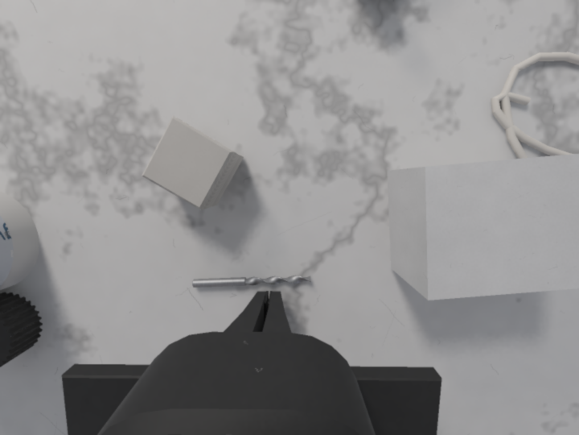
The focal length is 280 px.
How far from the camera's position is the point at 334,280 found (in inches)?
6.31

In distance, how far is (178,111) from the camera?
148mm

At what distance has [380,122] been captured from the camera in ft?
0.488

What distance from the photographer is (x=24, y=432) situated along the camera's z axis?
17.3cm

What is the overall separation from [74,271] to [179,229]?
66 millimetres

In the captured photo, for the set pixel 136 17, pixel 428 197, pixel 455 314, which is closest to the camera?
pixel 428 197

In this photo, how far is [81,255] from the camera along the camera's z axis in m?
0.158

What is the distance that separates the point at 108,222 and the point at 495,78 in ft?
0.728

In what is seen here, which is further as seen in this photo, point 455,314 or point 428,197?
point 455,314

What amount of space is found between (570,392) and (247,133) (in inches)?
9.65

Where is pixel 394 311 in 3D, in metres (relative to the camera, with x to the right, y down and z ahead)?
(0.061, 0.054, 0.163)

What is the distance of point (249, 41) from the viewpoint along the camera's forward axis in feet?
0.472

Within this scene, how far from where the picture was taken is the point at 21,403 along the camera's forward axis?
0.559 feet

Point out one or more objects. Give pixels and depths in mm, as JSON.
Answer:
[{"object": "block", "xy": [191, 165], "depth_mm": 122}]

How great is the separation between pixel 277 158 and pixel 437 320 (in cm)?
13.1

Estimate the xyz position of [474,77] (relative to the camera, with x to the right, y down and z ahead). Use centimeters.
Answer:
(9.7, -7.3, 14.6)

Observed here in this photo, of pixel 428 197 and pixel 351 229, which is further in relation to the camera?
pixel 351 229

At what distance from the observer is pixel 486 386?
16.9 centimetres
